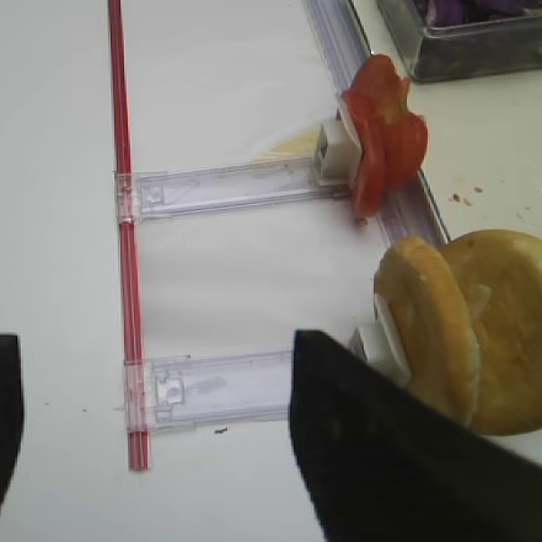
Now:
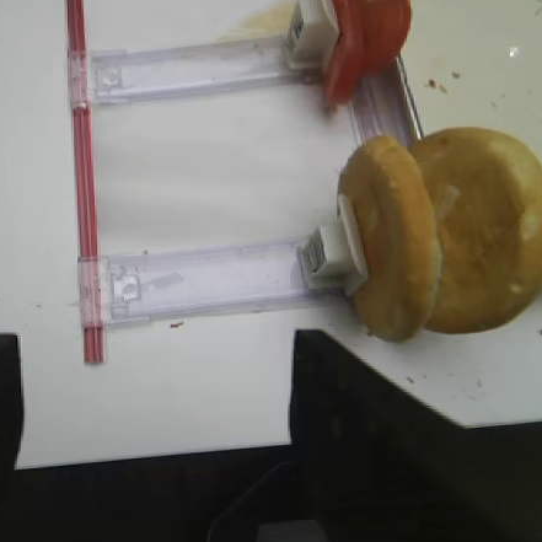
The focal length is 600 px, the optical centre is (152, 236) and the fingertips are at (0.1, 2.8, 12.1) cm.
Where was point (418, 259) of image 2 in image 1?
[455, 348]
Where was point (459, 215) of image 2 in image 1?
[493, 313]
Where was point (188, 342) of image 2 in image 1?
[232, 448]
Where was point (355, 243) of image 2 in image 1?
[395, 342]
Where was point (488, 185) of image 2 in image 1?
[517, 282]
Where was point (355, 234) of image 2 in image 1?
[394, 332]
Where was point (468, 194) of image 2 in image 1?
[500, 292]
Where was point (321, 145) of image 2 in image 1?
[353, 254]
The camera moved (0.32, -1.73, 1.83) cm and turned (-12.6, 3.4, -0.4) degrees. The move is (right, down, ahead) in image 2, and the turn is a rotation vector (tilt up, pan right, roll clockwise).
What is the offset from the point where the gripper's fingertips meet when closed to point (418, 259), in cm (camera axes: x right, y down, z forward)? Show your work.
In image 1: (455, 348)
Lens distortion: small
Corrected for the turn = (455, 348) rotated by (12.6, -3.4, 0.4) degrees = (407, 215)
Shift in y = 215 - 259 = -44 px
Pixels from centre = 215 - 236 = -21 px
Depth = (focal length * move down - pixels from centre * move ahead) / shift = (600 * (-1.73) - (-21) * 1.83) / (-44) = (-1038 - (-38.43)) / (-44) = -999.57 / (-44) = 22.7 cm
Right of the camera = (x - centre x) * depth / focal length = (418 - 152) * 22.7 / 600 = 10.1 cm
Down from the camera = (y - centre y) * depth / focal length = (259 - 236) * 22.7 / 600 = 0.9 cm
From the fingertips = (right, down, depth) - fingertips = (10.1, 0.9, 22.7) - (0.1, 2.8, 12.1) = (10.0, -1.9, 10.6) cm
Between the fingers? no
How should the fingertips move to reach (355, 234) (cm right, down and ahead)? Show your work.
In image 1: (394, 332)
Lens distortion: small
Corrected for the turn = (394, 332) rotated by (12.6, -3.4, 0.4) degrees = (351, 200)
Shift in y = 200 - 234 = -34 px
Pixels from centre = 200 - 236 = -36 px
Depth = (focal length * move down - pixels from centre * move ahead) / shift = (600 * (-1.73) - (-36) * 1.83) / (-34) = (-1038 - (-65.88)) / (-34) = -972.12 / (-34) = 28.6 cm
Right of the camera = (x - centre x) * depth / focal length = (355 - 152) * 28.6 / 600 = 9.7 cm
Down from the camera = (y - centre y) * depth / focal length = (234 - 236) * 28.6 / 600 = -0.1 cm
From the fingertips = (right, down, depth) - fingertips = (9.7, -0.1, 28.6) - (0.1, 2.8, 12.1) = (9.6, -2.9, 16.5) cm
Between the fingers? no
